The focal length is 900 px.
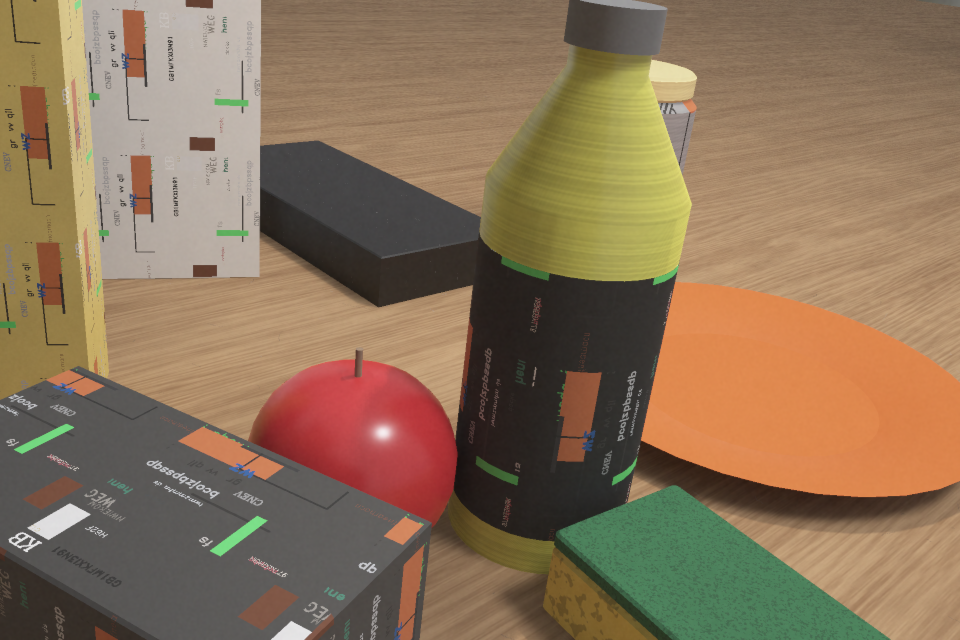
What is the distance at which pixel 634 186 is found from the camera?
0.894ft

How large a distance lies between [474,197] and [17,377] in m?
0.425

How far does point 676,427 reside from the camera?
0.415 metres

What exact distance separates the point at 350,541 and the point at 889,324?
1.555ft

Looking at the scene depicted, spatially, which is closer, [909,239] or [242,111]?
[242,111]

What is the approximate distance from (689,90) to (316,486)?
40.8cm

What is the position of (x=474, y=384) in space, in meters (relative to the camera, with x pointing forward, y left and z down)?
(0.315, 0.002, 0.022)

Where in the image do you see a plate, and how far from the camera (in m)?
[800,397], 0.465 m

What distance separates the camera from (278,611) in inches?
7.34

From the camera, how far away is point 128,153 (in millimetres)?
485

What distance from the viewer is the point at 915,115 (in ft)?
4.348

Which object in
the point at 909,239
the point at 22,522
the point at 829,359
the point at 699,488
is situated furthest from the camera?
the point at 909,239

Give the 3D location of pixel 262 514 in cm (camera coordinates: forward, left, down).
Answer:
(21.4, 5.1, 4.6)

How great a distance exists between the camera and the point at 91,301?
0.374 m

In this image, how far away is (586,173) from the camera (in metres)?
0.271

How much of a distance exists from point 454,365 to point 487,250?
6.90 inches

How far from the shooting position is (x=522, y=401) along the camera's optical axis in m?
0.300

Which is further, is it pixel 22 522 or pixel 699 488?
pixel 699 488
